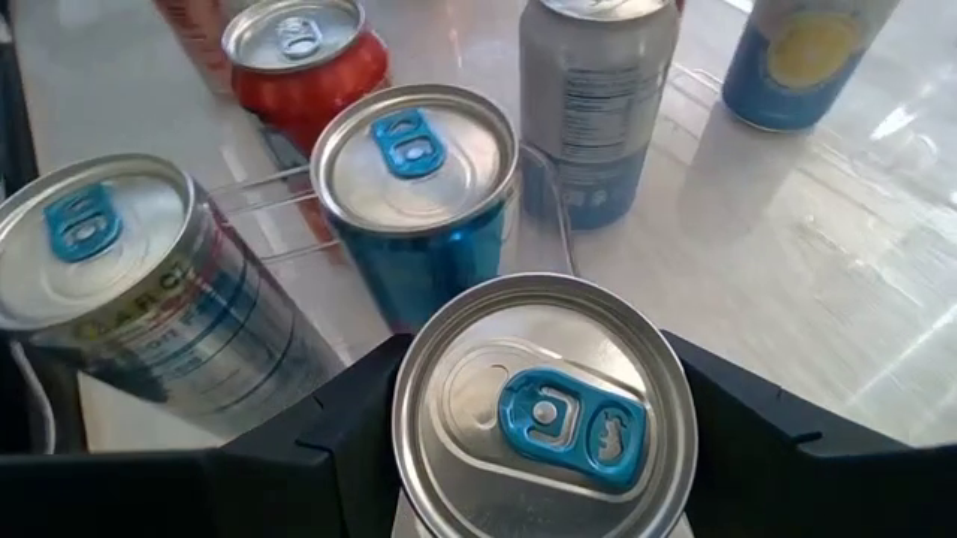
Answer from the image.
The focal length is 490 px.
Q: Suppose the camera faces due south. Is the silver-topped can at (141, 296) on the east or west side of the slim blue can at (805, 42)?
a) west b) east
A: b
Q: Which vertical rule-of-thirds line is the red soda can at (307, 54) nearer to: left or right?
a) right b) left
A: b
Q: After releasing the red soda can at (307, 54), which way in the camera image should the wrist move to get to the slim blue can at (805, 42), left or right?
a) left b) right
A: b
